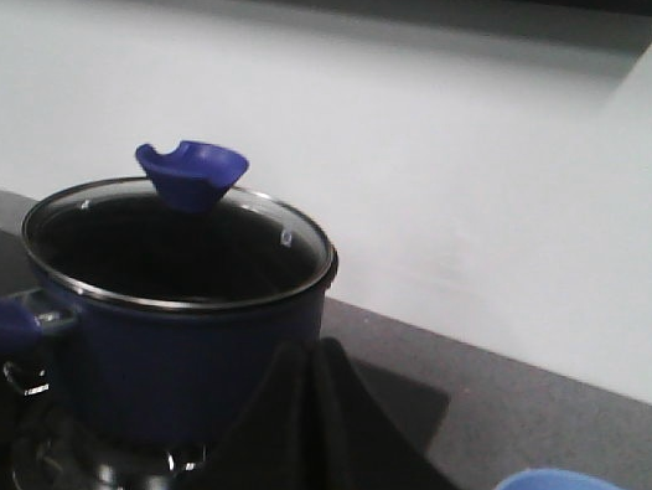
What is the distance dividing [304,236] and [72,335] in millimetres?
146

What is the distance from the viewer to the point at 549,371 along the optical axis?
22.06 inches

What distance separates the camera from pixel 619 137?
0.476 meters

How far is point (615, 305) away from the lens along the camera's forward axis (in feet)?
1.703

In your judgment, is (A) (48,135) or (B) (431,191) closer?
(B) (431,191)

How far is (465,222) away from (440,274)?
0.058 m

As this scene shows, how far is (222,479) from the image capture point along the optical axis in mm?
66

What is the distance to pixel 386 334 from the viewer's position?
0.567 m

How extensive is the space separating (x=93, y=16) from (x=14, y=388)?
0.434 meters

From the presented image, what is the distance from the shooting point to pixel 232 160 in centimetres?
34.8

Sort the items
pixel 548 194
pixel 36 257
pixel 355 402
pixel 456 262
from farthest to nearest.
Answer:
pixel 456 262 > pixel 548 194 > pixel 36 257 > pixel 355 402

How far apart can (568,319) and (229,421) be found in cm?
34.5

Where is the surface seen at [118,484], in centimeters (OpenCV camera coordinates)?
(-11.7, 13.5, 34.9)

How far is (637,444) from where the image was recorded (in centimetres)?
47.1

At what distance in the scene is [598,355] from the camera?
1.769ft

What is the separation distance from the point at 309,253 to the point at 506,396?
0.240m

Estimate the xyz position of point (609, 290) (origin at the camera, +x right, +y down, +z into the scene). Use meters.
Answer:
(0.236, 0.038, 0.517)

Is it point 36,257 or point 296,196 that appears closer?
point 36,257

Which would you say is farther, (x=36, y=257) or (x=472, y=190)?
(x=472, y=190)

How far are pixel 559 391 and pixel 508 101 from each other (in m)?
0.245

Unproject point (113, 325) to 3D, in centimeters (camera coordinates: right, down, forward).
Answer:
(-9.9, 3.7, 28.5)

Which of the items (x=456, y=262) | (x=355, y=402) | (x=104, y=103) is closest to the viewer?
(x=355, y=402)

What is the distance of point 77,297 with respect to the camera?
284mm
